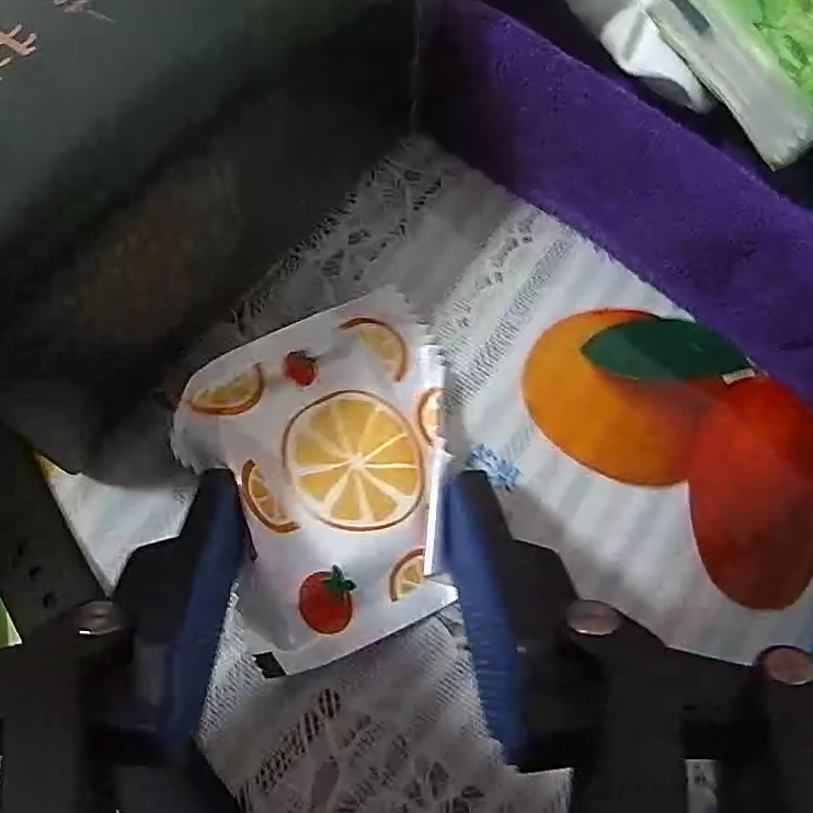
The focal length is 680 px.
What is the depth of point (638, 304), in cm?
14.4
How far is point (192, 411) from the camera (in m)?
0.129
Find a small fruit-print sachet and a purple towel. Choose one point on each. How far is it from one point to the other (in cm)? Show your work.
Small fruit-print sachet: pixel (321, 416), depth ≈ 12.8 cm
Purple towel: pixel (559, 129), depth ≈ 13.6 cm
Difference across the image ≈ 7.8 cm
Depth difference = 13.6 − 12.8 = 0.8 cm
Straight-line distance = √(difference across the image² + depth difference²) = √(7.8² + 0.8²) = 7.8 cm
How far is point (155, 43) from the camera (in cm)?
9.6
